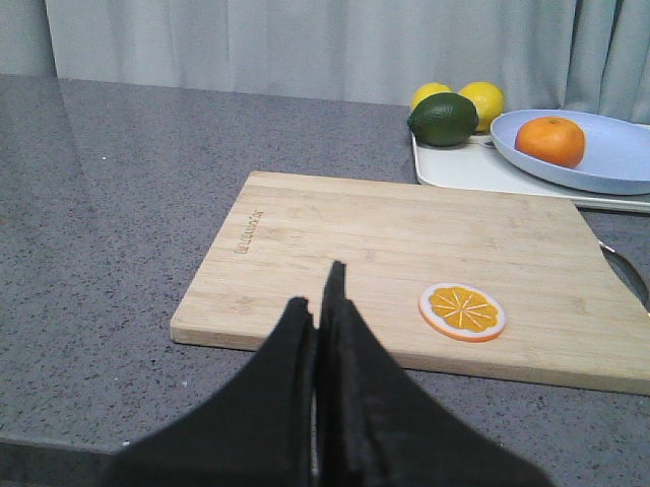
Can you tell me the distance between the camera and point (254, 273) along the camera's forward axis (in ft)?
1.24

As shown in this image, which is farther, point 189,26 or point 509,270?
point 189,26

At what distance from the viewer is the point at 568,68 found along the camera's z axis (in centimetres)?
75.2

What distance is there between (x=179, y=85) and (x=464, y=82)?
0.47 m

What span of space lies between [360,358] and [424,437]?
0.03 m

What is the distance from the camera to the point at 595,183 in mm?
522

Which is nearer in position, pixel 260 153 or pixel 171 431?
pixel 171 431

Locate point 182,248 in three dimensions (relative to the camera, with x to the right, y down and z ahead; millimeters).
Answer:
(-124, 23, 431)

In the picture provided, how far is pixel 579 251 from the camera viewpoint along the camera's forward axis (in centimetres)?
42.8

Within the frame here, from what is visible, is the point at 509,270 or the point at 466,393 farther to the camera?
the point at 509,270

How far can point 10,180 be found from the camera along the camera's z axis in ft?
1.72

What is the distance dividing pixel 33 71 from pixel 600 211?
88.0cm

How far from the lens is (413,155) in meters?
0.60

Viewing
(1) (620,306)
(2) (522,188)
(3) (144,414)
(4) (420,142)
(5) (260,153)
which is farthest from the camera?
(4) (420,142)

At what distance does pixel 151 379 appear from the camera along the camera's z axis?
1.007 ft

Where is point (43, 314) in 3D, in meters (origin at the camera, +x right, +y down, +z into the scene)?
(-0.198, 0.065, 0.352)

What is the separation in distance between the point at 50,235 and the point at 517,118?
1.885 ft

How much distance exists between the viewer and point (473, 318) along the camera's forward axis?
34.0 cm

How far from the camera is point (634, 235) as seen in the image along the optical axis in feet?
1.60

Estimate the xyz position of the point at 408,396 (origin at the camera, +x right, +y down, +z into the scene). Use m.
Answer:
(0.013, 0.027, 0.078)

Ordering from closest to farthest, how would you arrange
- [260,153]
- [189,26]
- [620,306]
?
[620,306], [260,153], [189,26]

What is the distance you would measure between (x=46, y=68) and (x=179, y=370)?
73.8cm

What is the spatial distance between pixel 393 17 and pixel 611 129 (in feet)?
1.13
